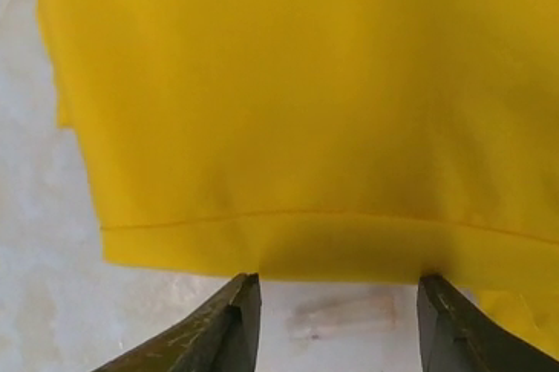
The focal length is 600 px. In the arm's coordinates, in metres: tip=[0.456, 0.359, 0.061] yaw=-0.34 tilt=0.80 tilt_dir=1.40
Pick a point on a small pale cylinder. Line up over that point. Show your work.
Small pale cylinder: pixel (340, 311)
Going straight down, the gripper lands at: (348, 285)
Error right in the picture ~ -0.008 m
Error up in the picture ~ -0.014 m
Picture right, in the arm's axes = (cos(yaw), sin(yaw)) = (cos(-0.34), sin(-0.34)) = (0.943, -0.333)
Picture up, in the arm's axes = (-sin(yaw), cos(yaw)) = (0.333, 0.943)
Move = error right * picture right + error up * picture up = -0.008 * (0.943, -0.333) + (-0.014) * (0.333, 0.943) = (-0.012, -0.011) m
New position = tip + move = (0.456, 0.359) + (-0.012, -0.011) = (0.444, 0.348) m
Distance to move = sqrt((-0.012)**2 + (-0.011)**2) = 0.016 m
Already lined up (within 0.02 m)? 0.016 < 0.02, so yes
